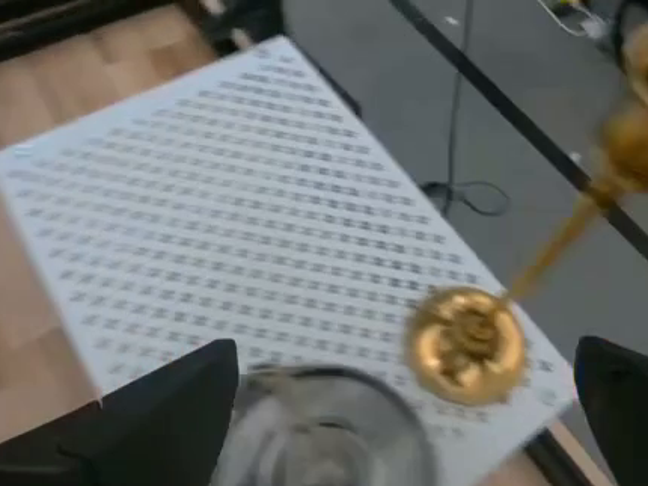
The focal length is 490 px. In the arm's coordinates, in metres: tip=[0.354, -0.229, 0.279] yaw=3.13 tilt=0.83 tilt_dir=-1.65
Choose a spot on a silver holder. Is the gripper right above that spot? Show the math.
Silver holder: pixel (323, 462)
Where the gripper would land: (363, 451)
Offset right in the image ≈ -0.020 m
Offset up in the image ≈ -0.005 m
Image right, in the arm's axes = (cos(yaw), sin(yaw)) = (cos(3.13), sin(3.13)) = (-1.000, 0.012)
Image up, in the arm's axes = (-sin(yaw), cos(yaw)) = (-0.012, -1.000)
Move = offset right · image right + offset up · image up = -0.020 · (-1.000, 0.012) + (-0.005) · (-0.012, -1.000) = (0.020, 0.005) m
Goal = tip + move = (0.354, -0.229) + (0.020, 0.005) = (0.374, -0.224) m
Length of the move = √(0.020² + 0.005²) = 0.021 m
Lined up (within 0.02 m)? 0.021 ≥ 0.02, so no
